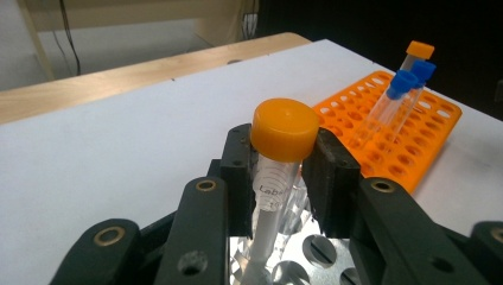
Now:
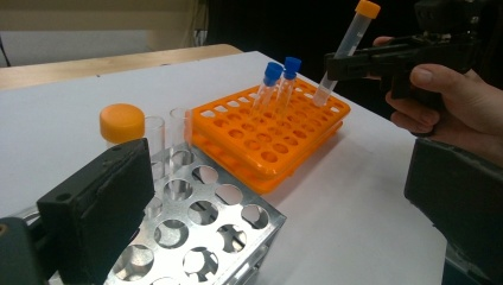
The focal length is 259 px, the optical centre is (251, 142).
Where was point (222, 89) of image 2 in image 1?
[299, 88]
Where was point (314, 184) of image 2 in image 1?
[428, 209]
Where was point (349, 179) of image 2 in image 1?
[469, 202]
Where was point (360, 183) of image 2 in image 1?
[483, 207]
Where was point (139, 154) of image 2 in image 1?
on the gripper
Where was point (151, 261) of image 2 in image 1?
out of view
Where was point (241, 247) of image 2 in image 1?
out of view
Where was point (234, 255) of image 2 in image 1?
out of view
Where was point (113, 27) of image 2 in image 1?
[165, 18]
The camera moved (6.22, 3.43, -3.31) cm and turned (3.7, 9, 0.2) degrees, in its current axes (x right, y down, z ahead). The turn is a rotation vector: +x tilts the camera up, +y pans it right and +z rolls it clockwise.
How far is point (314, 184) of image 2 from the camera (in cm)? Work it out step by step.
Match in image 1: (428, 209)
Lens distortion: small
With the camera's turn undone = (428, 209) rotated by (-3.7, -9, -0.2) degrees = (376, 220)
Parallax in x = 376 − 314 = 62 px
Pixels from centre = 376 − 251 = 125 px
Depth = (focal length × move right − pixels from centre × move ahead) / parallax = (259 × 6.22 − 125 × (-3.31)) / 62 = (1610.98 − (-413.75)) / 62 = 2024.73 / 62 = 32.7 cm
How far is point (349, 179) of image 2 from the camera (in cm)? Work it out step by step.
Match in image 1: (469, 202)
Lens distortion: small
With the camera's turn undone = (469, 202) rotated by (-3.7, -9, -0.2) degrees = (410, 212)
Parallax in x = 410 − 349 = 61 px
Pixels from centre = 410 − 251 = 159 px
Depth = (focal length × move right − pixels from centre × move ahead) / parallax = (259 × 6.22 − 159 × (-3.31)) / 61 = (1610.98 − (-526.29)) / 61 = 2137.27 / 61 = 35.0 cm
